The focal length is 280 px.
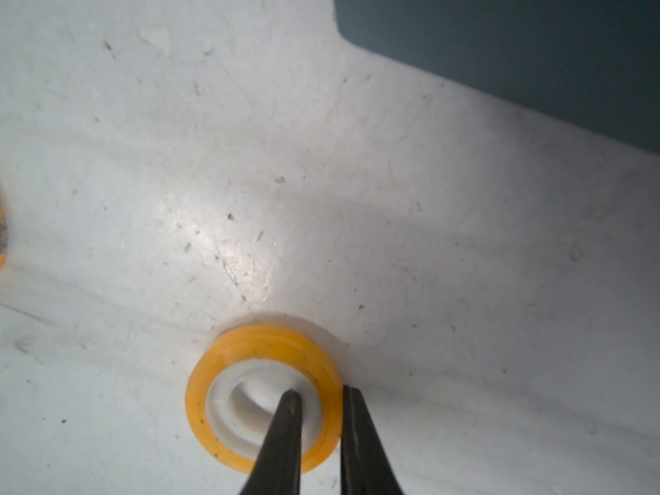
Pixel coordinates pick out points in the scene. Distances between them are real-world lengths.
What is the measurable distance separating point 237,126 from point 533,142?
79mm

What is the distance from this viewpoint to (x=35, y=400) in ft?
0.348

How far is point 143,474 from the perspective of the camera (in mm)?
113

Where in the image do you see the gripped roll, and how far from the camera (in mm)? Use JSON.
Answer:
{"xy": [266, 339], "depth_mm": 87}

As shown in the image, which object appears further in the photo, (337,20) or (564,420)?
(564,420)

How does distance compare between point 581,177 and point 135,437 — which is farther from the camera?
point 135,437

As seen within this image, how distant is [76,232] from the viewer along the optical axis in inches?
3.41

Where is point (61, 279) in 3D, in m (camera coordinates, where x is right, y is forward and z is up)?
(-0.091, 0.091, -0.010)

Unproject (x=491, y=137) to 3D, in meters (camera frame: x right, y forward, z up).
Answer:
(0.042, 0.074, 0.027)

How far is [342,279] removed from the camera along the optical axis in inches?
3.40

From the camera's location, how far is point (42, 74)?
0.245 ft

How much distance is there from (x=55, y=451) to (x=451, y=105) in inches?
7.47

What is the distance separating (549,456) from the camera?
9.9 centimetres

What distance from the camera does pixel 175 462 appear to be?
110mm

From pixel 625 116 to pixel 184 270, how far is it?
0.418ft

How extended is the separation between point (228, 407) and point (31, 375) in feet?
0.261

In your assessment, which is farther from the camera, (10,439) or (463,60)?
(10,439)

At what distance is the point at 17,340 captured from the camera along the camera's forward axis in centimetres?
9.9
